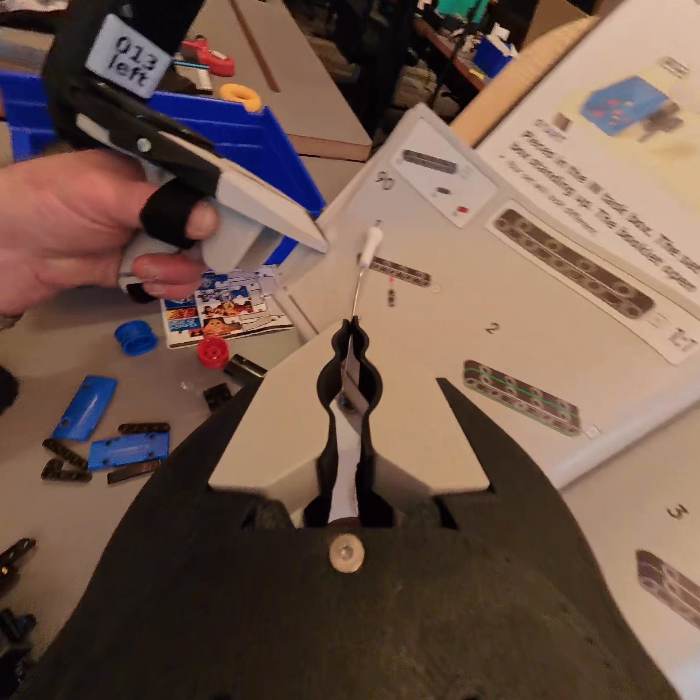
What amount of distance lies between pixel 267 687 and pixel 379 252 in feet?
0.527

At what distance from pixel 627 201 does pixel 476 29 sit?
2489mm

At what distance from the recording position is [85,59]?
160 millimetres

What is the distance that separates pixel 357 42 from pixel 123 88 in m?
2.527

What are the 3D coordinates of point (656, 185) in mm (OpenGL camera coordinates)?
(138, 74, -132)

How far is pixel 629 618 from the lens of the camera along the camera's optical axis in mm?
101

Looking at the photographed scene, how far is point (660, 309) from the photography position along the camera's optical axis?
0.113 m

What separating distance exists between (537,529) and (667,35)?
222 mm

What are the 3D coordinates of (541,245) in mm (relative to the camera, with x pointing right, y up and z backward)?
(86, 47, -132)

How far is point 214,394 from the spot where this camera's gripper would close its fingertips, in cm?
21.3

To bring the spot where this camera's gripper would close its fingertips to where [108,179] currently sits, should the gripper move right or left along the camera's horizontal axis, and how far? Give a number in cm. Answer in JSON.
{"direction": "left", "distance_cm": 13.0}

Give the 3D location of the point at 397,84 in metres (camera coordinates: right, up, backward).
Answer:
(0.406, 2.262, -2.505)

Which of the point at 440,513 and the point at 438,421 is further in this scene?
the point at 438,421

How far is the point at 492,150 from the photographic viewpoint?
0.502ft

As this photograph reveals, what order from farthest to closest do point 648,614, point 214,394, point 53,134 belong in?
point 53,134 > point 214,394 > point 648,614

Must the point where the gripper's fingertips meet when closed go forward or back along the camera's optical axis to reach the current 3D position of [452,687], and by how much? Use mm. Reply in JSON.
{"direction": "back", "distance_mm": 115}

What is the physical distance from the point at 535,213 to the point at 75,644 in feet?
0.625

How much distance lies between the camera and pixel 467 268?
142mm

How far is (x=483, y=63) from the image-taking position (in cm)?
159.3

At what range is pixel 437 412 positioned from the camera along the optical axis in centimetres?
8.2

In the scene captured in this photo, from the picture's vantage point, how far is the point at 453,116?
2365mm

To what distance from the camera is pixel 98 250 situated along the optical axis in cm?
18.5

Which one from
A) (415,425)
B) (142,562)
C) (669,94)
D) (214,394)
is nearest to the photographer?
(142,562)

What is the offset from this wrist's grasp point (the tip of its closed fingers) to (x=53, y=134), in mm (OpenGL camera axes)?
(-345, 236, -189)

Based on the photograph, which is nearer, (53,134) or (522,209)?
(522,209)

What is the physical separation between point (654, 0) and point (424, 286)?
16.6 centimetres

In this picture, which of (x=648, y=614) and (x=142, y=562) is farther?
(x=648, y=614)
